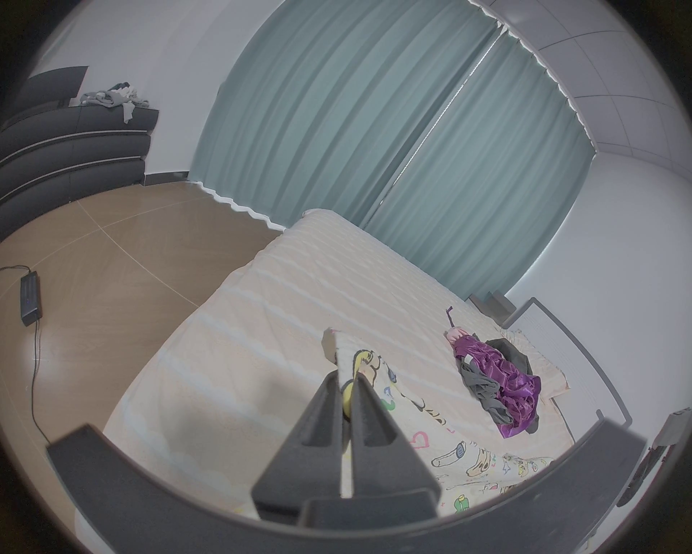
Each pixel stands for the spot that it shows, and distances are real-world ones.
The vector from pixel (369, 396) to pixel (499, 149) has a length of 186.8cm.
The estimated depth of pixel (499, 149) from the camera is 102.7cm.
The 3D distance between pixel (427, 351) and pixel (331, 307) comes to 27.6cm.
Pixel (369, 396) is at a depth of 6.9cm.
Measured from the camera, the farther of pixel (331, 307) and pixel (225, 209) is pixel (225, 209).
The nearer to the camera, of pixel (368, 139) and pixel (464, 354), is pixel (464, 354).
